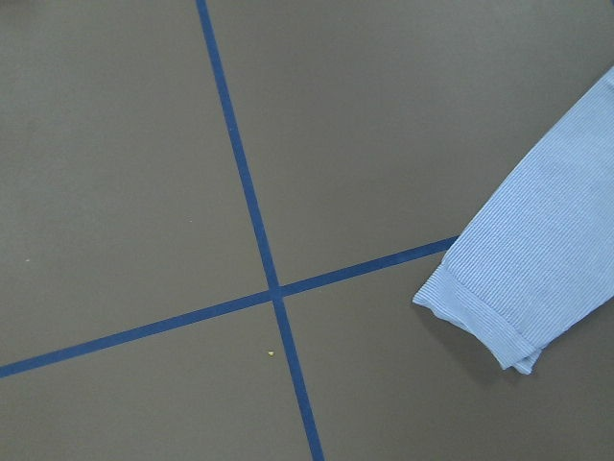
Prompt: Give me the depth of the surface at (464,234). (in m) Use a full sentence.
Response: The surface at (464,234) sits 0.406m from the camera.

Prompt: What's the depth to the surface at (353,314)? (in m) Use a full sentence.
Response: The z-distance from the camera to the surface at (353,314) is 0.401m.

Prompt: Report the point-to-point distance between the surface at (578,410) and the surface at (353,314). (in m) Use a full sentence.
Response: Measured in 3D, the distance from the surface at (578,410) to the surface at (353,314) is 0.209m.

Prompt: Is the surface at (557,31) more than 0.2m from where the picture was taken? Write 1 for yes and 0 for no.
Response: 1

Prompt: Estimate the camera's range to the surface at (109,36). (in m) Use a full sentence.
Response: The depth at the surface at (109,36) is 0.449m.

